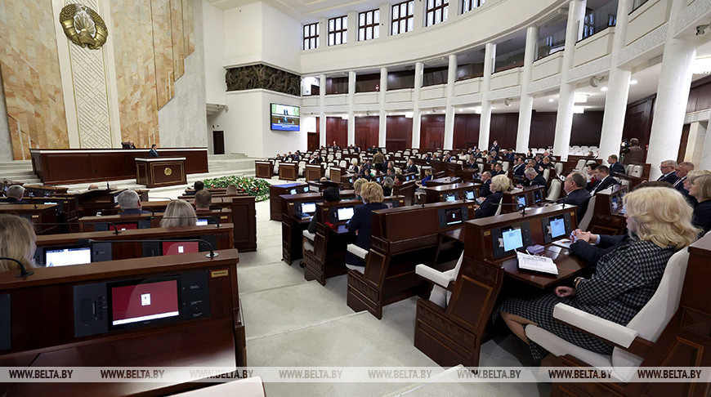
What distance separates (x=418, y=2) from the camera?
1727 centimetres

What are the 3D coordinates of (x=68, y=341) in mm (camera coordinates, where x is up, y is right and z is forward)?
(-667, -1336, 1449)

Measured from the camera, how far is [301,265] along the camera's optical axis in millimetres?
4754

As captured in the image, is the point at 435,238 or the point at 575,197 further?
the point at 575,197

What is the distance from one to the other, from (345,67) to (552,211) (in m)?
18.9

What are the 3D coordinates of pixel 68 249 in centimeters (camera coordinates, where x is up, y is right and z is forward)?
(-38, -213, 231)

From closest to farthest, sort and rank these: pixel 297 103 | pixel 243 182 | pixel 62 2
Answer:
1. pixel 243 182
2. pixel 62 2
3. pixel 297 103

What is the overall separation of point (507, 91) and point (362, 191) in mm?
12682

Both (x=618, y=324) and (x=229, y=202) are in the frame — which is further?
(x=229, y=202)

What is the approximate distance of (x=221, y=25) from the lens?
1777 cm

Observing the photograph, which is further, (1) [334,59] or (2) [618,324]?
(1) [334,59]

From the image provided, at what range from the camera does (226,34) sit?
17891mm

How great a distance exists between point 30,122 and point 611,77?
698 inches

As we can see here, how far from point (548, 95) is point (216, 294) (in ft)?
48.3

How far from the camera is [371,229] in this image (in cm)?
344

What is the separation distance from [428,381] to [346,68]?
19976 millimetres

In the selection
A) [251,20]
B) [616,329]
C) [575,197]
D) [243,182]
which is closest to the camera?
[616,329]

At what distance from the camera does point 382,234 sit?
127 inches

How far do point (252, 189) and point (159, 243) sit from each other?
22.0ft

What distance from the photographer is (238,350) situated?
5.38 ft

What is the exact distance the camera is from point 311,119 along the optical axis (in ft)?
76.6

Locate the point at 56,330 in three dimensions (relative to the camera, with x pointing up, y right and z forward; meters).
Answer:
(-0.61, -1.38, 1.44)

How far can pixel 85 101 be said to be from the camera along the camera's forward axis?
11.6 meters
